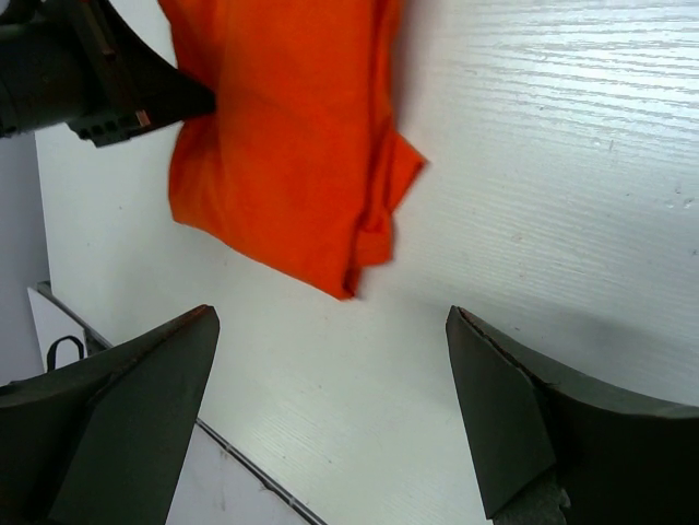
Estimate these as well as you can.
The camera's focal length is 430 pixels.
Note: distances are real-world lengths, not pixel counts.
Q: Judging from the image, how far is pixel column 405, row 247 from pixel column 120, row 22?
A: 23.7 centimeters.
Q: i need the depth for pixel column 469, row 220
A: 25.0 centimeters.
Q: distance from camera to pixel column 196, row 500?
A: 52.7 centimeters.
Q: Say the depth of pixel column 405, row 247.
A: 27.9 centimeters.
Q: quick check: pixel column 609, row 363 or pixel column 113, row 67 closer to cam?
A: Pixel column 609, row 363.
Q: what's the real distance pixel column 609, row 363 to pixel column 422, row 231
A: 12.5 centimeters.
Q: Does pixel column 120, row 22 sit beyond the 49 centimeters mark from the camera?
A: No.
